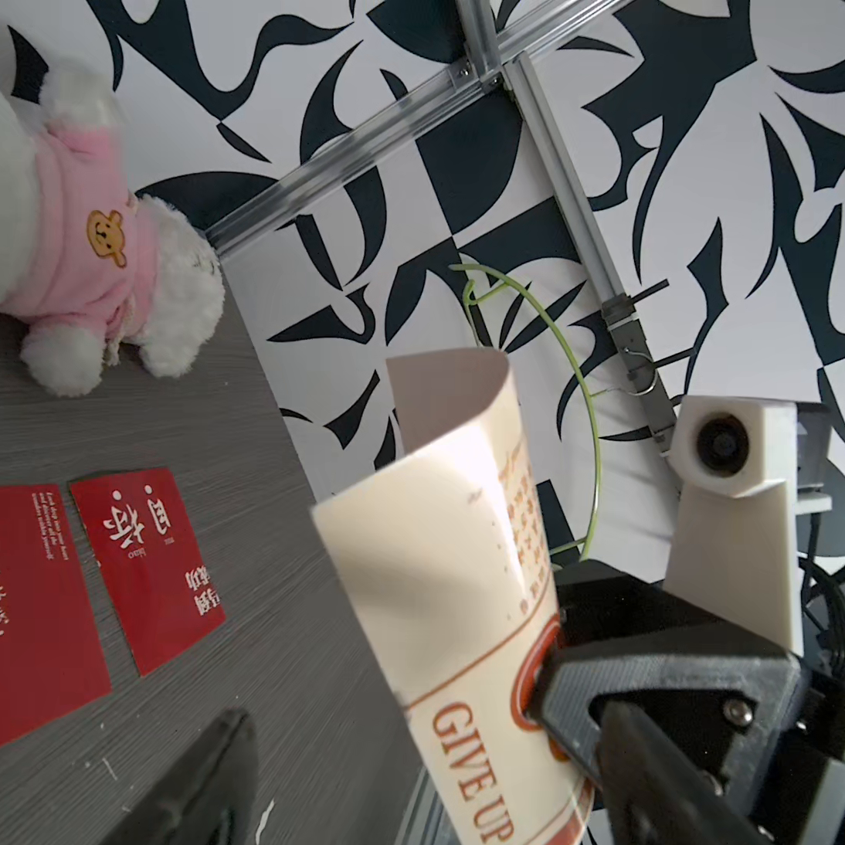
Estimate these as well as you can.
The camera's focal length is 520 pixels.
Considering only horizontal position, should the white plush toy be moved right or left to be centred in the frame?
right
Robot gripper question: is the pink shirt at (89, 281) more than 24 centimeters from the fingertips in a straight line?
Yes.
